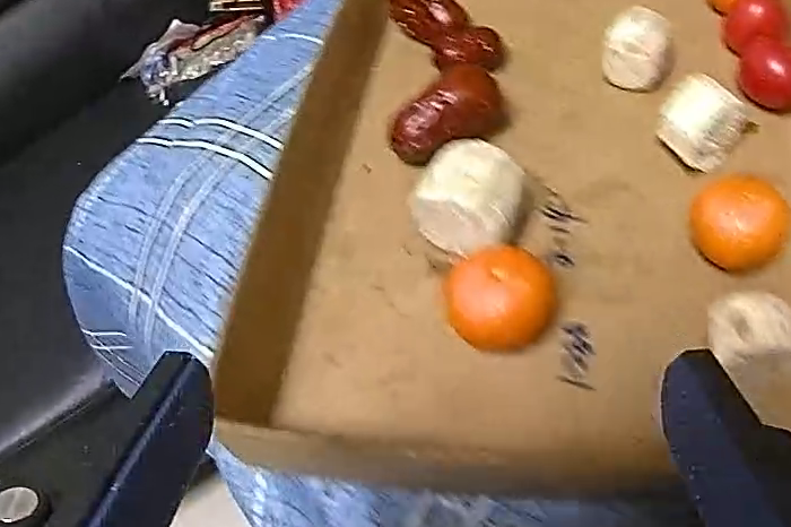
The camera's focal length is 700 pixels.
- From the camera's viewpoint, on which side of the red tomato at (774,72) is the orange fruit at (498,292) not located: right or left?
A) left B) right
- B
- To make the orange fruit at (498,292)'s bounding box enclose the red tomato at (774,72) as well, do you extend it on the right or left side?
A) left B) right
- B
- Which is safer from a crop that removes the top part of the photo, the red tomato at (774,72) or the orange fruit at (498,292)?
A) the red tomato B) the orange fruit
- B
